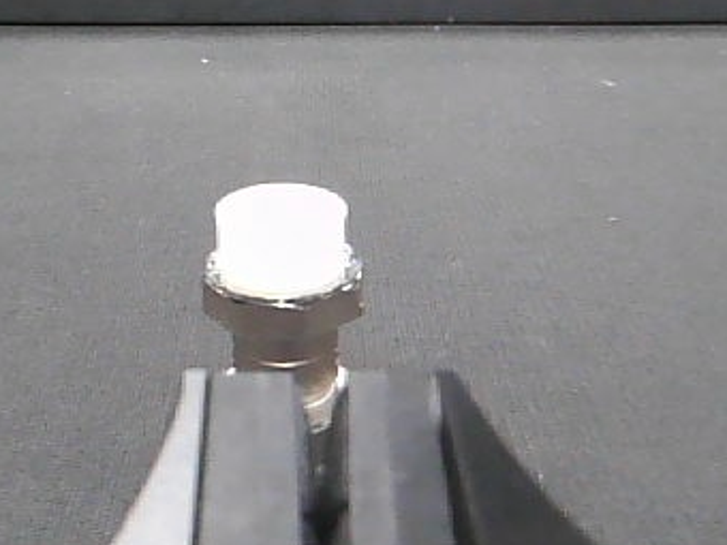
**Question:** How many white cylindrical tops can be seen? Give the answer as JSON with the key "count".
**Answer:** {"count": 1}

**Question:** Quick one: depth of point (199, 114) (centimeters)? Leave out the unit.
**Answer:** 71.4

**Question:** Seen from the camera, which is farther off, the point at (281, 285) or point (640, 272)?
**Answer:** point (640, 272)

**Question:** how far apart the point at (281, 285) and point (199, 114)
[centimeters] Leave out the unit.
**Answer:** 46.4

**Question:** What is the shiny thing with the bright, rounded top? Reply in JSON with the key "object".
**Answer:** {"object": "metal part with a white cylindrical top"}

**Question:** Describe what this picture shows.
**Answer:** A dark gripper is at or around a shiny metal part with a round white top, in front of a plain grey surface.

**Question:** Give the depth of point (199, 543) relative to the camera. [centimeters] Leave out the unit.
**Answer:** 8.7

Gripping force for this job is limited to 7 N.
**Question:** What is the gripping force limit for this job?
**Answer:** The gripping force limit is 7 N.

